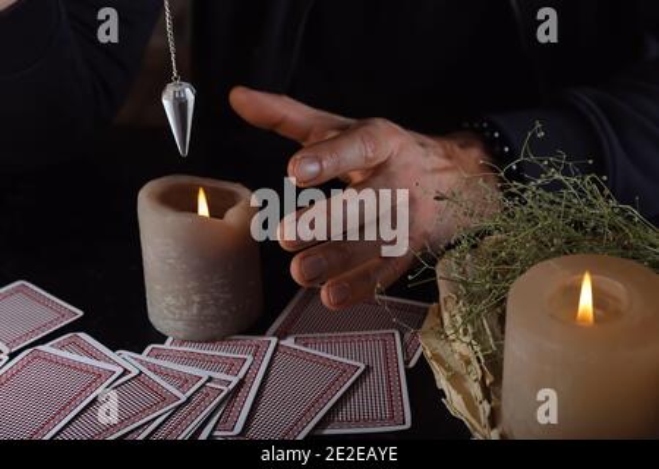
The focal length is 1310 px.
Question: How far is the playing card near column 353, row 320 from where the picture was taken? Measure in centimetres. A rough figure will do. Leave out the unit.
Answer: 77

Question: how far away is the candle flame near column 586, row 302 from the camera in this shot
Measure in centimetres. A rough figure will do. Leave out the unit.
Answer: 58

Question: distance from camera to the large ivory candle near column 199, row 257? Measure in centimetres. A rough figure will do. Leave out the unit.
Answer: 73

